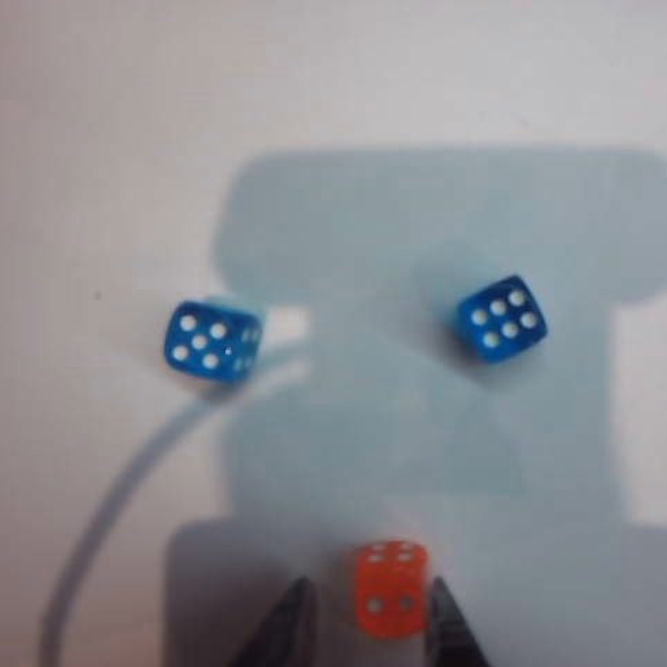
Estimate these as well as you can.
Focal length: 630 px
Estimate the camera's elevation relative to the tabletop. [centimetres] 11.1 centimetres
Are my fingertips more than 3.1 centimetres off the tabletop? no
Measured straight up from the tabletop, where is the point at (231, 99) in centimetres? 0.0 centimetres
